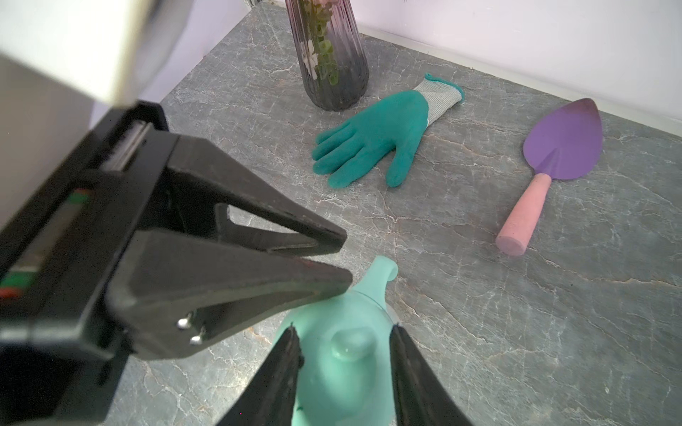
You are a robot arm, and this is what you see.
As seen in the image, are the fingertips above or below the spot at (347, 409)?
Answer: The fingertips appear above the spot at (347, 409) in the image.
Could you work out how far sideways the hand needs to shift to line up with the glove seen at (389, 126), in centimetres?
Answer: Looks like 6.2 centimetres right.
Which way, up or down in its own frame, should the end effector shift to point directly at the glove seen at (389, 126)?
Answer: Move the gripper up.
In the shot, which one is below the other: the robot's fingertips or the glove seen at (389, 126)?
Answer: The robot's fingertips appear below the glove seen at (389, 126) in the shot.
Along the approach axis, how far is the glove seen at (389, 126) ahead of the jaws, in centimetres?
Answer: That'd be 28.3 centimetres.
